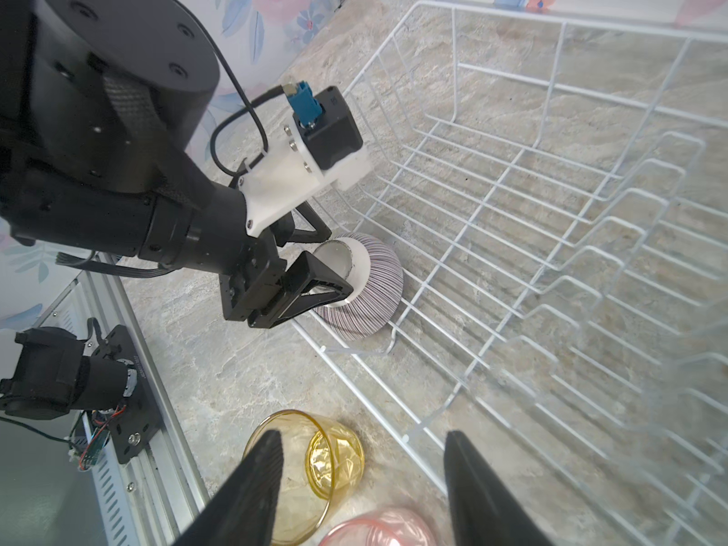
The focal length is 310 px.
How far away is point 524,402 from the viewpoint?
26.5 centimetres

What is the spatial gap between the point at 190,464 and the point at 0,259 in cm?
50.2

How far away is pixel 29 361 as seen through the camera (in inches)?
12.76

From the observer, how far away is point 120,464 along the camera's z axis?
39.6 centimetres

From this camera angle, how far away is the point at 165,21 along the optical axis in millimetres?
122

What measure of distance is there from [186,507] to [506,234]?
45.3 centimetres

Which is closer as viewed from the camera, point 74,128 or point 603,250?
point 74,128

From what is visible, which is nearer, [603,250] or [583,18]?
[603,250]

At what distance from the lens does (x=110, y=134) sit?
0.112 metres

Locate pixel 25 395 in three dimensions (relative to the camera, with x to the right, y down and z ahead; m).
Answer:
(-0.351, 0.119, 0.314)

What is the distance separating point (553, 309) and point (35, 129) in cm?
35.0

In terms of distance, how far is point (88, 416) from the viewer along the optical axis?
45.9 centimetres

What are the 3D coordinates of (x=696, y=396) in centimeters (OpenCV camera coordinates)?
(24.5, 8.5, 22.6)

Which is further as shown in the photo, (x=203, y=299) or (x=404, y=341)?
(x=203, y=299)

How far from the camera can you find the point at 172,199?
0.170 metres

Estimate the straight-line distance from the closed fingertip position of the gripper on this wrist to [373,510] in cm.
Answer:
23.5

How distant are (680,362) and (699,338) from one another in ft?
0.077

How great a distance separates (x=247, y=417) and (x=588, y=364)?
35.0cm

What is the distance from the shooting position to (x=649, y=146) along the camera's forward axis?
0.304 m

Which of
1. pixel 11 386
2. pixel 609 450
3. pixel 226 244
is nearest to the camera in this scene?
pixel 226 244

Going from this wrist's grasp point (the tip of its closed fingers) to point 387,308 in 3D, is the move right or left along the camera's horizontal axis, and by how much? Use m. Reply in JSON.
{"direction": "right", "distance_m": 0.024}

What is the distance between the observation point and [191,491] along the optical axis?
0.349 m

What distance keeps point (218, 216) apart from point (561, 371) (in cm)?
29.2

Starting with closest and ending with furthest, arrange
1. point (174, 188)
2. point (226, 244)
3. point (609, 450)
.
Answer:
point (174, 188)
point (226, 244)
point (609, 450)

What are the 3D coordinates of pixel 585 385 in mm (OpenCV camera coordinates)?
(184, 87, 255)

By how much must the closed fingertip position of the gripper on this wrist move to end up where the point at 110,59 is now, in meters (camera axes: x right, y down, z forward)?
(-0.079, -0.115, 0.003)

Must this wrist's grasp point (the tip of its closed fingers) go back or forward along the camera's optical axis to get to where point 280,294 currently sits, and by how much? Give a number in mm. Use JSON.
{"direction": "forward", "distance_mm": 119}
